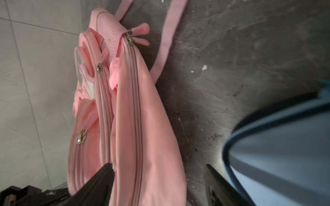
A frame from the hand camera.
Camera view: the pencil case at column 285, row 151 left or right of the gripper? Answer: Right.
